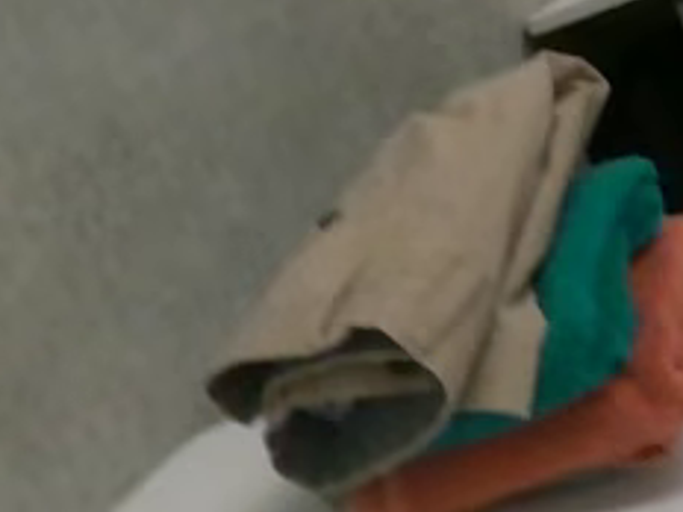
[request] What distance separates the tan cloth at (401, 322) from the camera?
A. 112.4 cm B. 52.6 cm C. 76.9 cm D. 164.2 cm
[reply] B.
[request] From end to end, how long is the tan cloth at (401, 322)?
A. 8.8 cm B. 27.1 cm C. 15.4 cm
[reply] B.
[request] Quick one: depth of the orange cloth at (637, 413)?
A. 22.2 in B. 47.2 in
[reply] A.
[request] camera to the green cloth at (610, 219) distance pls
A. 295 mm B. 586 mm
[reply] B.
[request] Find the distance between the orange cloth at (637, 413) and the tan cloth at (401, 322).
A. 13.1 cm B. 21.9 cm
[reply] A.
